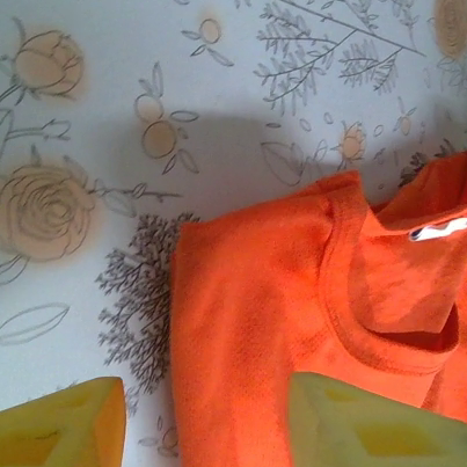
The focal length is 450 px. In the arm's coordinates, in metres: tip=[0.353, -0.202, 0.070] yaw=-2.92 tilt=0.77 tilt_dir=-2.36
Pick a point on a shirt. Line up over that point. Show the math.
Shirt: at (287, 313)
Going straight down, the gripper lands at: (94, 339)
Offset right in the picture ≈ 0.064 m
Offset up in the picture ≈ 0.001 m
Picture right, in the arm's axes = (cos(yaw), sin(yaw)) = (cos(-2.92), sin(-2.92)) = (-0.976, -0.220)
Picture up, in the arm's axes = (-sin(yaw), cos(yaw)) = (0.220, -0.976)
Move = offset right × picture right + offset up × picture up = 0.064 × (-0.976, -0.220) + 0.001 × (0.220, -0.976) = (-0.062, -0.015) m
Target = tip + move = (0.353, -0.202) + (-0.062, -0.015) = (0.291, -0.217) m
Distance to move = √((-0.062)² + (-0.015)²) = 0.064 m
Lined up to begin with (within 0.02 m)? 0.064 ≥ 0.02, so no
